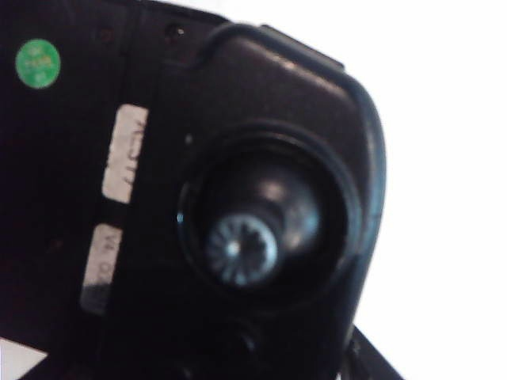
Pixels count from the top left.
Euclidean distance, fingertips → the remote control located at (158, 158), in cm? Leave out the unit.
5.4

